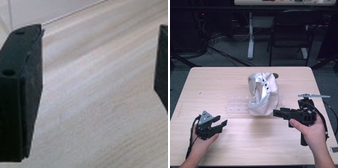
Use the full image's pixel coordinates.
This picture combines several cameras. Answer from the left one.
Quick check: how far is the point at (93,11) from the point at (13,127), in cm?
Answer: 13.7 cm
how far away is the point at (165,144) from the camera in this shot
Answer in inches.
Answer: 6.4 in
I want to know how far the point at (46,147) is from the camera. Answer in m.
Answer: 0.154 m
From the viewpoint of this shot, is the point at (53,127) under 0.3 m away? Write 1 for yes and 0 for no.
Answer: 1
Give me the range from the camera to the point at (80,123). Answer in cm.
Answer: 16.3 cm
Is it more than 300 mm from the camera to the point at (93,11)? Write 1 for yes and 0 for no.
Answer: 0
